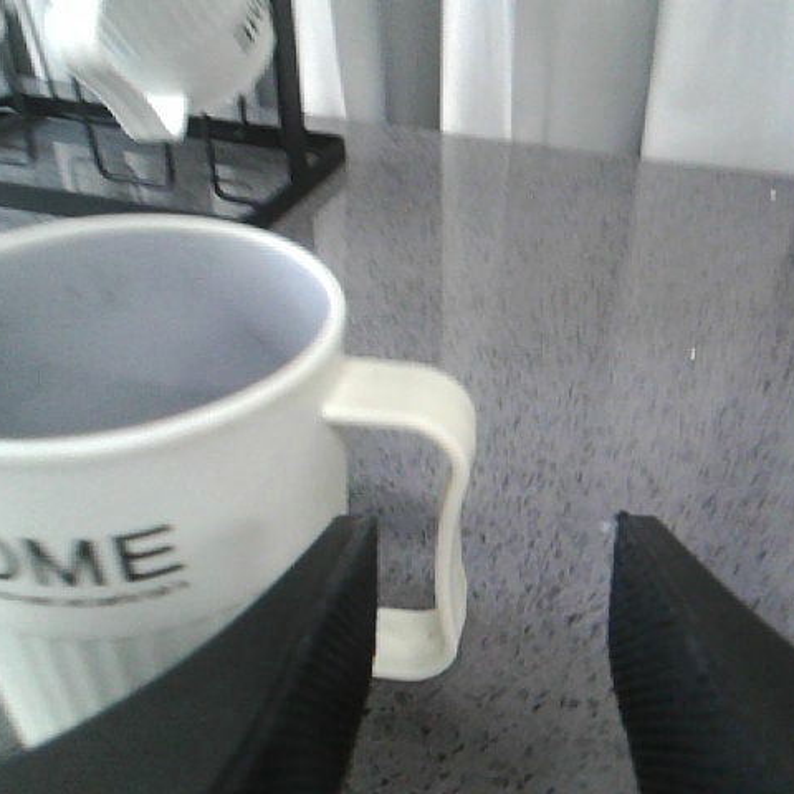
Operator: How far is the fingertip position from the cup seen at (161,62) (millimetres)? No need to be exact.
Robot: Approximately 309 millimeters.
